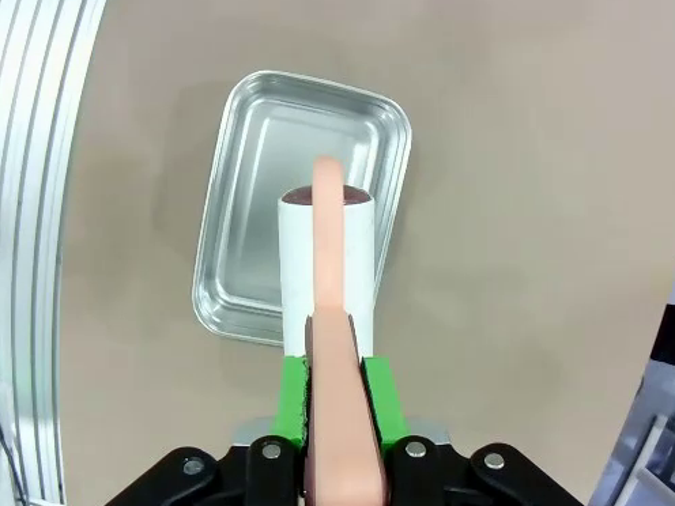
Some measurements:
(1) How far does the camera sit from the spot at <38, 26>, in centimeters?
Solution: roughly 44.6 cm
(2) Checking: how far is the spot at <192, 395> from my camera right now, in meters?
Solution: roughly 0.397 m
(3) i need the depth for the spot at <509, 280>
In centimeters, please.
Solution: roughly 42.1 cm
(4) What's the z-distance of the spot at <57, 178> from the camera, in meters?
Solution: roughly 0.484 m
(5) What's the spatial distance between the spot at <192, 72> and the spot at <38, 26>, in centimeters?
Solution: roughly 27.4 cm
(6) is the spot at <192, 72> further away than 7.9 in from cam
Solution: yep
